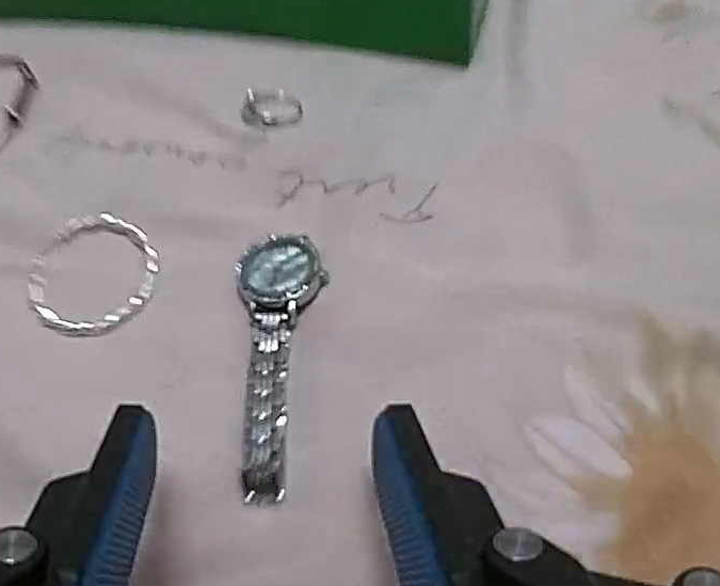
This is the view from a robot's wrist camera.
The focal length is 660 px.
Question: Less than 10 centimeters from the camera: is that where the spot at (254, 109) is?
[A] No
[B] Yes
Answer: [A]

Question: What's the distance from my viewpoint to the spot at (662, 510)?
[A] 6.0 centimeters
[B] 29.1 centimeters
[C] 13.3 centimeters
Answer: [C]

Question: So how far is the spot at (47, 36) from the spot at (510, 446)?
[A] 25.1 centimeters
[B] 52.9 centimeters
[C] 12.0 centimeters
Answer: [A]

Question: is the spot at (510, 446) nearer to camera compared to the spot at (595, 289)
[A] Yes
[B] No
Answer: [A]

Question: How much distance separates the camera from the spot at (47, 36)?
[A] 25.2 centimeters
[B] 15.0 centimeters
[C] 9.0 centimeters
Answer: [A]

